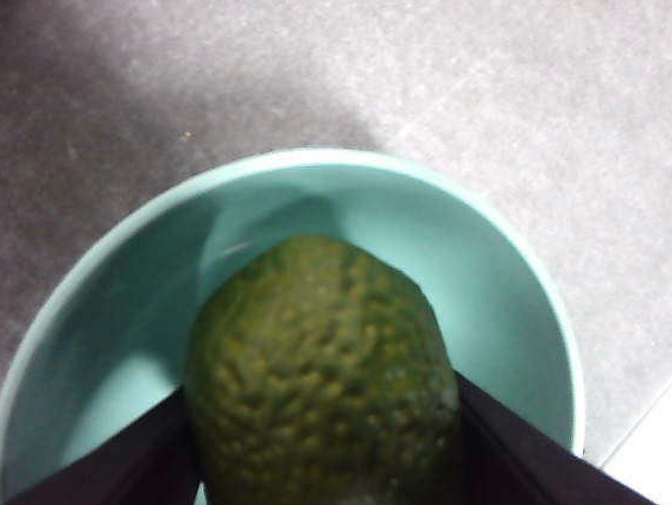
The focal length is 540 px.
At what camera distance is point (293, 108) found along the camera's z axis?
15.8cm

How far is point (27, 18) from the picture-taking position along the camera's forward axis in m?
0.136

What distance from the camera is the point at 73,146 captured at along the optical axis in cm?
14.0

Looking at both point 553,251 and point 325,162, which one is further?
point 553,251

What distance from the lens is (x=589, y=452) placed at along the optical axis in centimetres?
20.0

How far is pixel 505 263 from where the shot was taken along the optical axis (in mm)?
117

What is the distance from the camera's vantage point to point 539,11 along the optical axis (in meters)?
0.183

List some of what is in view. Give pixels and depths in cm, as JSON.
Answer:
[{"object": "avocado", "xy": [322, 399], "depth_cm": 7.6}]

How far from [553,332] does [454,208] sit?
35mm

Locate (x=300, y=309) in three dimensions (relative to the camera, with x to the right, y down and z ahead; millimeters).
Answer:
(-5, 9, 81)

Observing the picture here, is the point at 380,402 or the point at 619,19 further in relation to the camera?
the point at 619,19

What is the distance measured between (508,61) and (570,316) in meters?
0.091

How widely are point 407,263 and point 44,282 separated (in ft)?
0.311

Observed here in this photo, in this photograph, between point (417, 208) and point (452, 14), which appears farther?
point (452, 14)

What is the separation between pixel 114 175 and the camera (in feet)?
0.472

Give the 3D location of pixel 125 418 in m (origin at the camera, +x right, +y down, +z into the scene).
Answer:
(-0.049, 0.039, 0.125)

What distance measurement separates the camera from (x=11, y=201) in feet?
0.448
